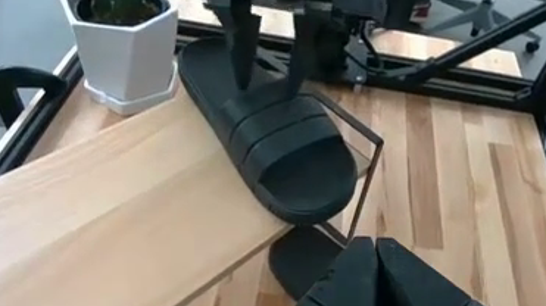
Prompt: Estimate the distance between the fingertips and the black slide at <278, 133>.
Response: Something like 318 mm.

